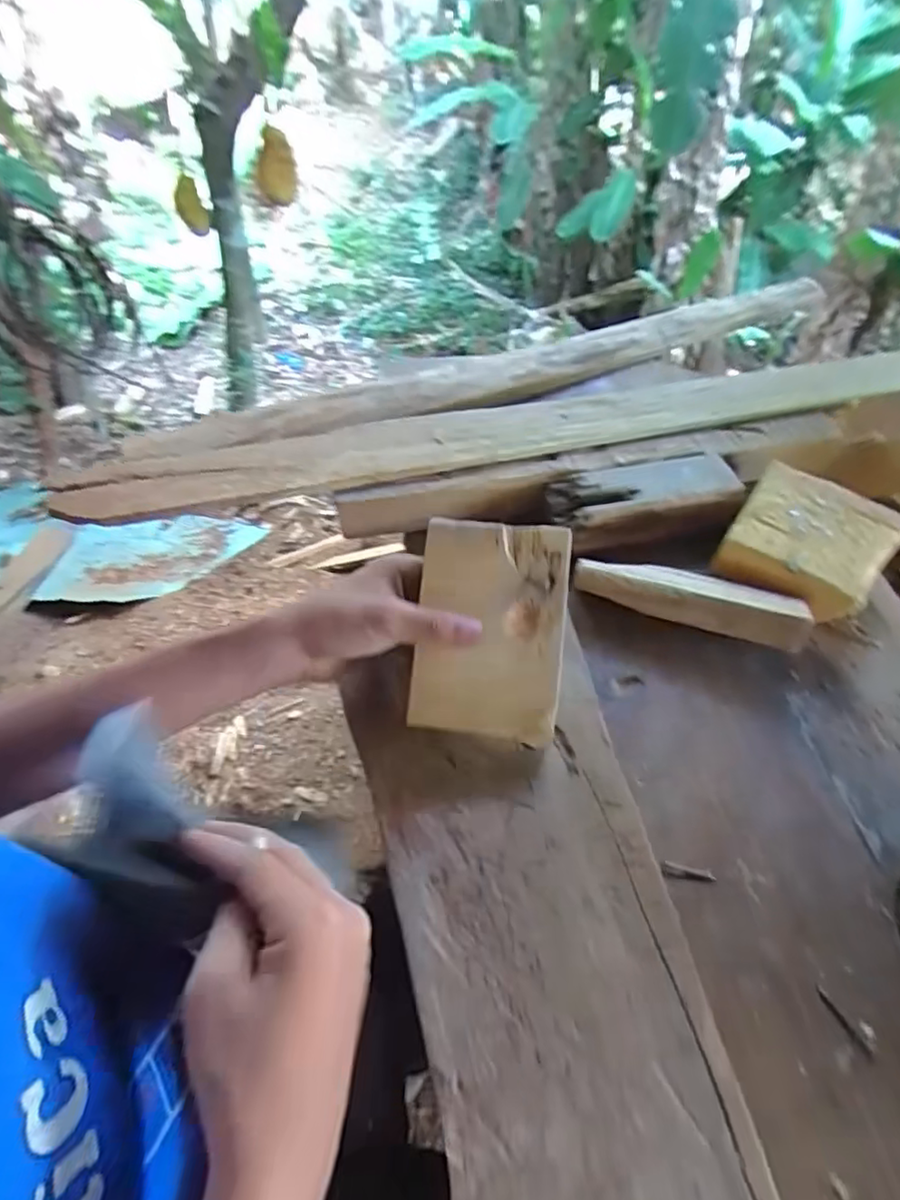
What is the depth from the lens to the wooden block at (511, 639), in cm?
34.8
